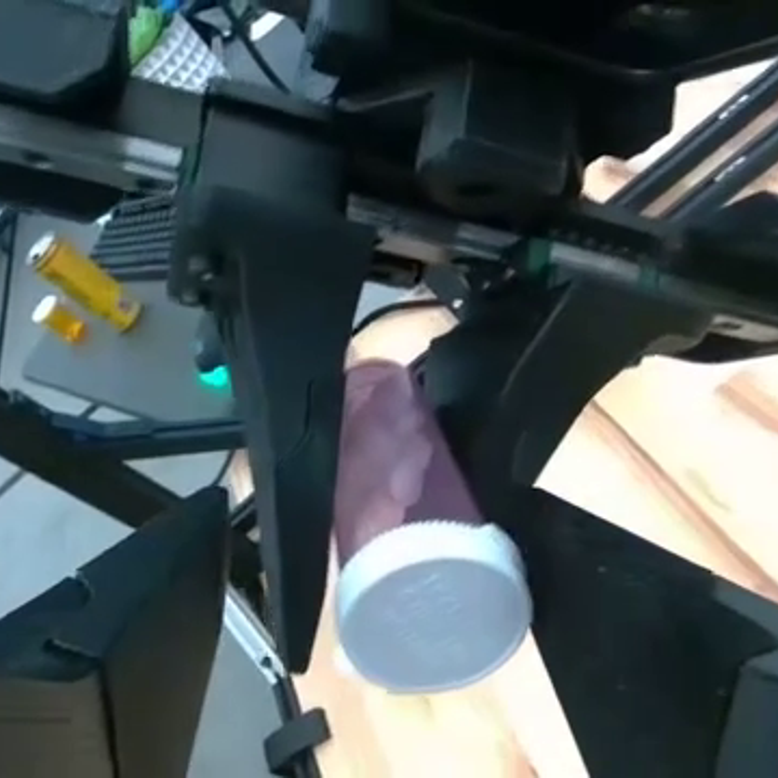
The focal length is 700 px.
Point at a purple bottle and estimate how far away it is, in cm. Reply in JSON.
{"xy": [435, 608], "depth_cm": 9.4}
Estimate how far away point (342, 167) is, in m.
0.113
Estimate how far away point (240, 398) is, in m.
0.119
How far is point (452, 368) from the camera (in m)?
0.148
